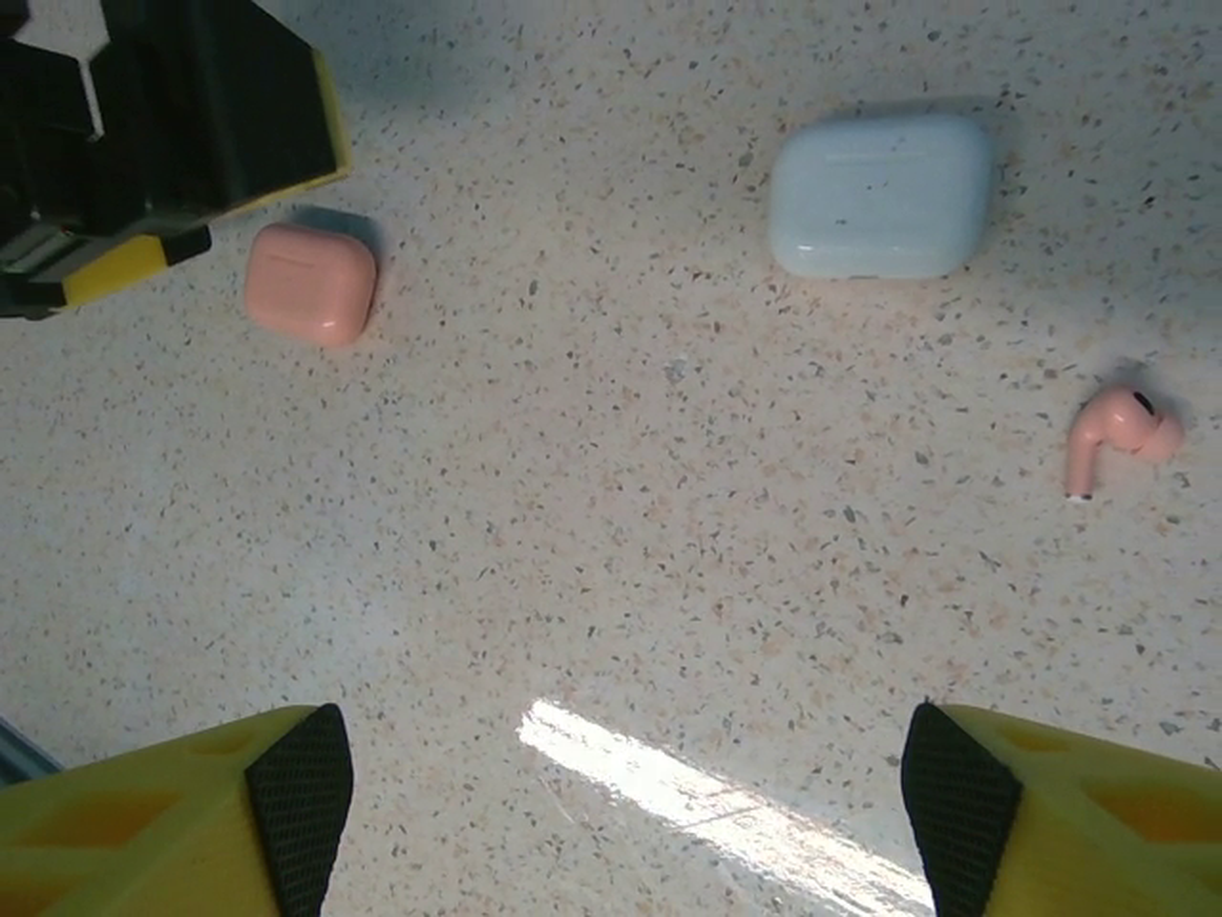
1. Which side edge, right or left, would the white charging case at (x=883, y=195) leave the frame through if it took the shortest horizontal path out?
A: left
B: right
B
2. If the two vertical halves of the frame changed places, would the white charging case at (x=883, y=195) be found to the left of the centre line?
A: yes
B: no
A
